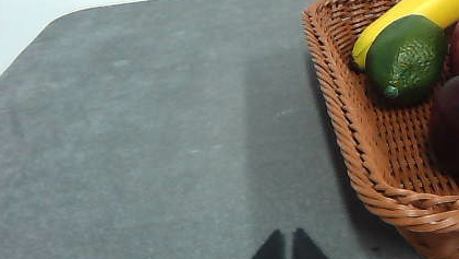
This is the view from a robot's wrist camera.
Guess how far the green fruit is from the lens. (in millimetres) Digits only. 348
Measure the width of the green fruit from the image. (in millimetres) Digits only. 53
